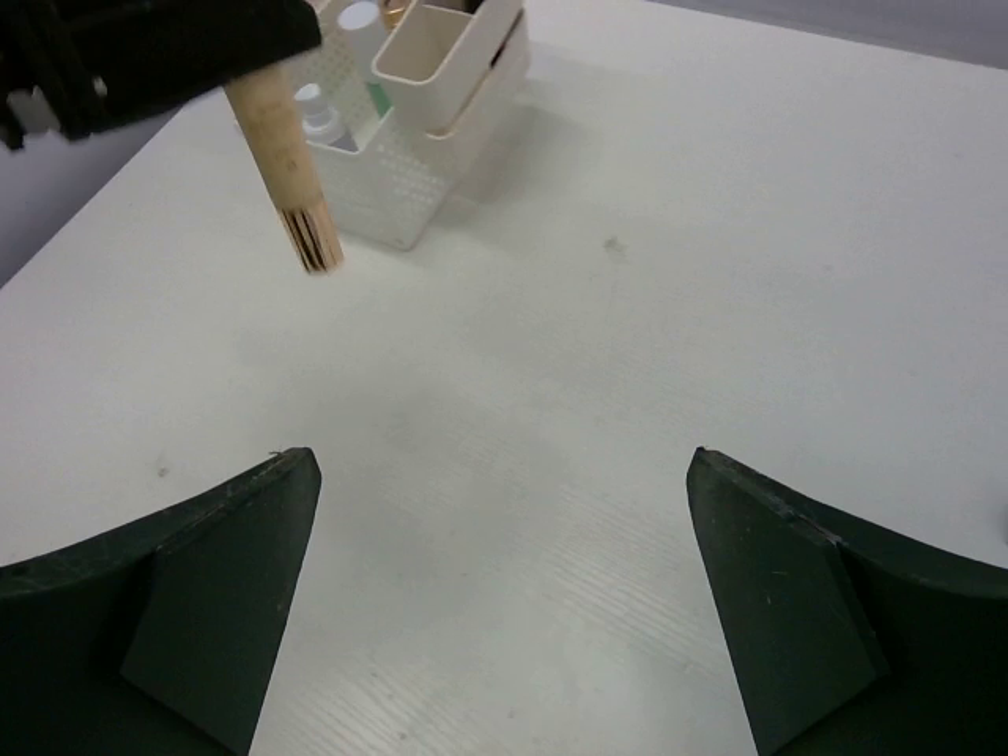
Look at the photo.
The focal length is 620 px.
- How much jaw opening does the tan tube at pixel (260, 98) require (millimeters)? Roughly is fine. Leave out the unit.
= 18
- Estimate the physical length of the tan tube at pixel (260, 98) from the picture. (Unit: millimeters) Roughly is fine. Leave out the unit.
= 71
